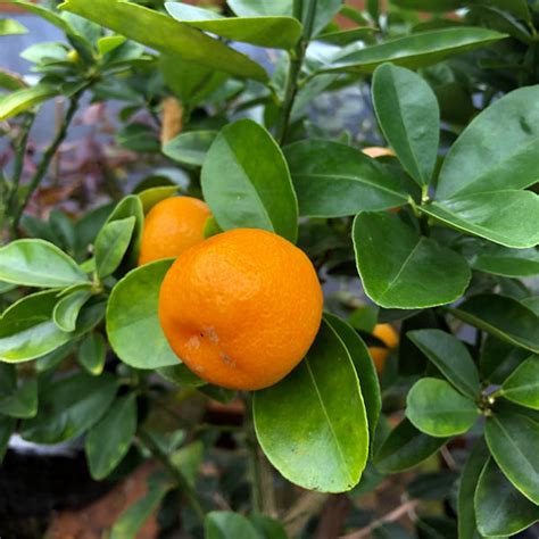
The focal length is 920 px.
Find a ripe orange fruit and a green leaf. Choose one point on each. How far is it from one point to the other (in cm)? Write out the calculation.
Ripe orange fruit: at (241, 308), depth ≈ 22.5 cm
Green leaf: at (414, 49), depth ≈ 26.8 cm
Offset in the image plane ≈ 8.8 cm
Depth offset = 26.8 − 22.5 = 4.3 cm
Distance = √(offset in the image plane² + depth offset²) = √(8.8² + 4.3²) = 9.8 cm
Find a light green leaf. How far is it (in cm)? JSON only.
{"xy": [320, 421], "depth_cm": 23.7}
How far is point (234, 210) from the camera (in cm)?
26.1
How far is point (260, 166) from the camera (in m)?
0.259
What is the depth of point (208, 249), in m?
0.231
